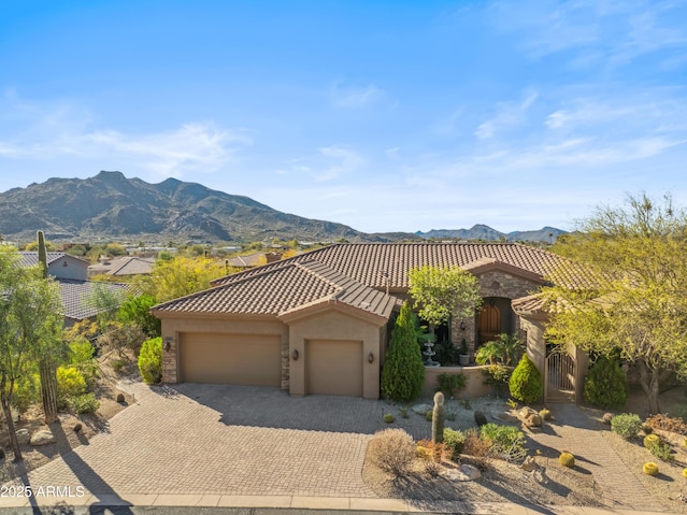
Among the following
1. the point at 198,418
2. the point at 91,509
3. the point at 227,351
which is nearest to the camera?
the point at 91,509

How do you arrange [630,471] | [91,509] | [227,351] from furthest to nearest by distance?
[227,351]
[630,471]
[91,509]

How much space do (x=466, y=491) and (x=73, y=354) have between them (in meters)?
12.9

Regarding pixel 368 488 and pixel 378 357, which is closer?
pixel 368 488

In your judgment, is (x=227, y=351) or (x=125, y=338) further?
(x=125, y=338)

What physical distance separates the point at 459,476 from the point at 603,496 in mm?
3533

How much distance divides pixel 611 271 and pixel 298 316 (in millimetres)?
12091

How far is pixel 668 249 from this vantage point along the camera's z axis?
13442 millimetres

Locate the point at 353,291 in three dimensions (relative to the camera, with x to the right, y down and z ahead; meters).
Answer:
(0.46, 1.63, 19.61)

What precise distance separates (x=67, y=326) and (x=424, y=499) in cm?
2616

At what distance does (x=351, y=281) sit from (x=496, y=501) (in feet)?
45.3

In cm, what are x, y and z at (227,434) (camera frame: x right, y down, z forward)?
(-381, 584, 1371)

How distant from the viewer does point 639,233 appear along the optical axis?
15.4m

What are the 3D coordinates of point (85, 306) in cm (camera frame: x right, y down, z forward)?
(-1794, 346, 2901)

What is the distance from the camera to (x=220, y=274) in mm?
30223

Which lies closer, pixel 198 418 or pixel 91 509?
pixel 91 509

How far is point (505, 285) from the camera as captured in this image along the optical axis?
74.6 ft

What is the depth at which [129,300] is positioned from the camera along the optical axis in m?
24.0

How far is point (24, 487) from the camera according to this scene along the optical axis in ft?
35.1

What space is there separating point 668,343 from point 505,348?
6.34 m

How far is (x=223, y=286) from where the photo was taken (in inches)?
792

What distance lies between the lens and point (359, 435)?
1367cm

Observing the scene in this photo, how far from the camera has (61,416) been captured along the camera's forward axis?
15.0m
